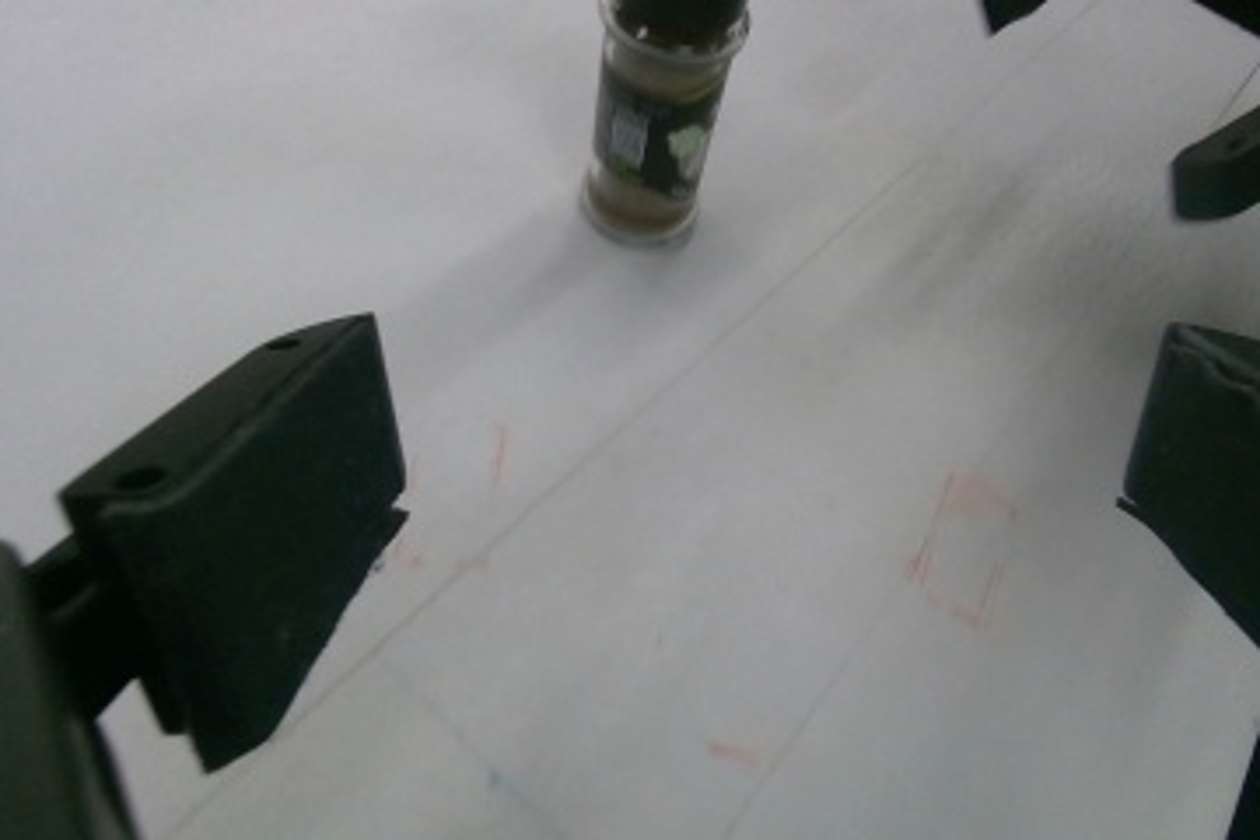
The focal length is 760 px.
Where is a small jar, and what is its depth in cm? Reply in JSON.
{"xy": [673, 40], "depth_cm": 20.1}
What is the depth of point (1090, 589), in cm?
23.5
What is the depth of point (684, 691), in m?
0.194
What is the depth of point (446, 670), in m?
0.184
